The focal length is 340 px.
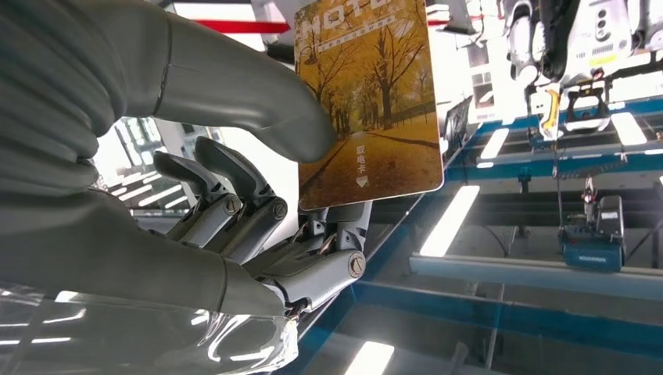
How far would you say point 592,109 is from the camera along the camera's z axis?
1.739 meters

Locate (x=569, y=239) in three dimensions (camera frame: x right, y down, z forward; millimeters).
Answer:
(1366, 273, 1902)

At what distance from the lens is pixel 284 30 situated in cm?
130.2

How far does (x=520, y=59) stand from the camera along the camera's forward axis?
1.674m

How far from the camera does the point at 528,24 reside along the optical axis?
5.254ft

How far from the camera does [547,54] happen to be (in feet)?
5.477

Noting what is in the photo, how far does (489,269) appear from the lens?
2.235 m

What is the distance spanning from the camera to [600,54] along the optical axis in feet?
5.030

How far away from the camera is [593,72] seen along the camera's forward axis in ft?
5.275

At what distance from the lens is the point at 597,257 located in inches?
71.54
